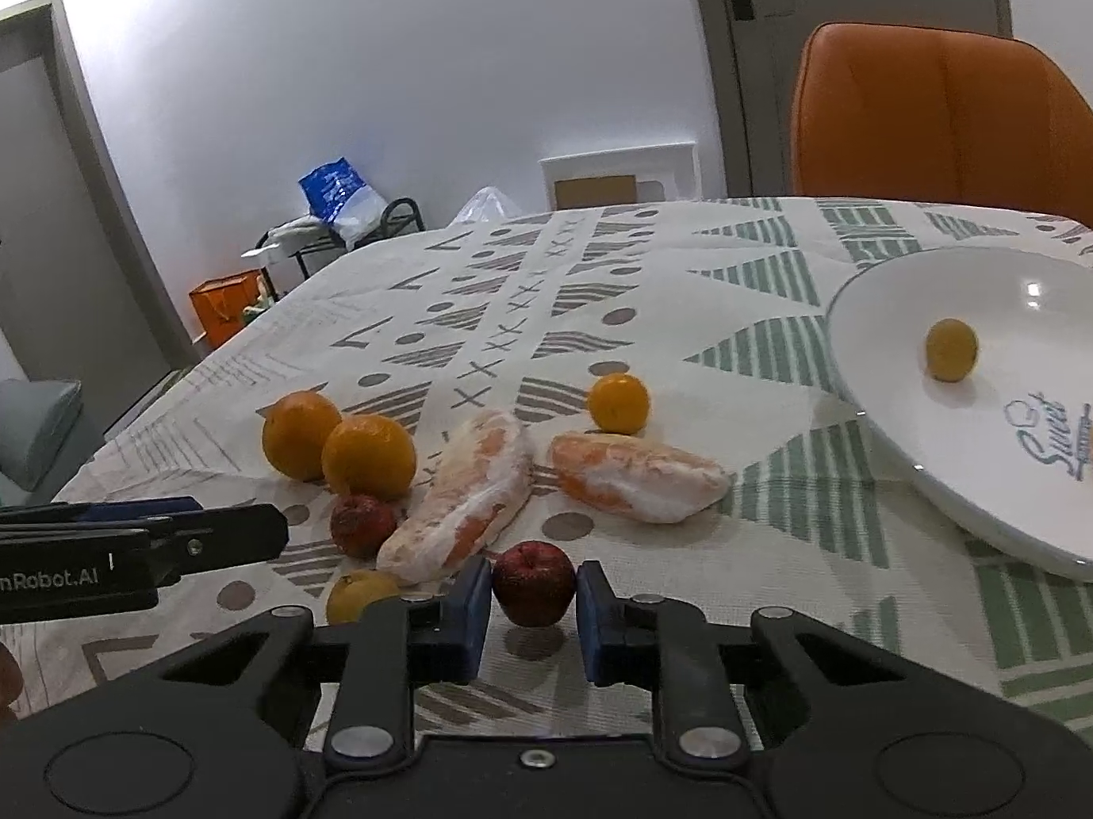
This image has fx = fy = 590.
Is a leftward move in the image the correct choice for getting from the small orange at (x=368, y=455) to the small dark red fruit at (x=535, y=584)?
No.

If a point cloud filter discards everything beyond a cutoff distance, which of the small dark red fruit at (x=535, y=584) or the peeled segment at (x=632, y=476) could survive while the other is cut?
The small dark red fruit.

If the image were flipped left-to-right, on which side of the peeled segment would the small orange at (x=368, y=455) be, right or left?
Right.

